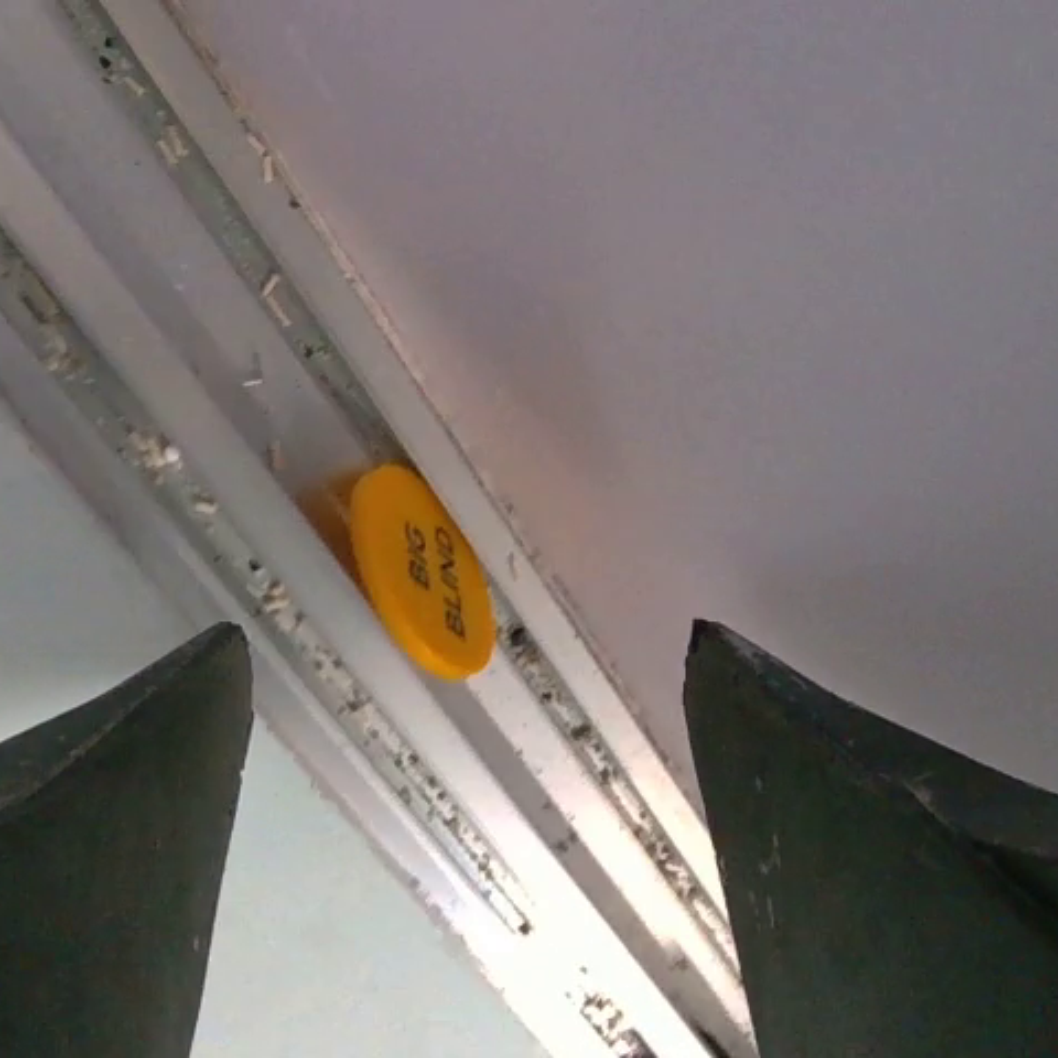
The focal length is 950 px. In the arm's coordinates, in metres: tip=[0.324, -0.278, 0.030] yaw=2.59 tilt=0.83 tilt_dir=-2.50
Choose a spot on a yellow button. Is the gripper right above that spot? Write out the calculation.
Yellow button: pixel (417, 567)
Going straight down, the gripper lands at: (391, 598)
Gap right in the image ≈ 0.008 m
Gap up in the image ≈ 0.004 m
Image right, in the arm's axes = (cos(yaw), sin(yaw)) = (cos(2.59), sin(2.59)) = (-0.852, 0.524)
Image up, in the arm's axes = (-sin(yaw), cos(yaw)) = (-0.524, -0.852)
Move = gap right · image right + gap up · image up = 0.008 · (-0.852, 0.524) + 0.004 · (-0.524, -0.852) = (-0.009, 0.001) m
Goal = tip + move = (0.324, -0.278) + (-0.009, 0.001) = (0.315, -0.277) m
Length of the move = √((-0.009)² + 0.001²) = 0.009 m
Lined up (within 0.02 m)? 0.009 < 0.02, so yes
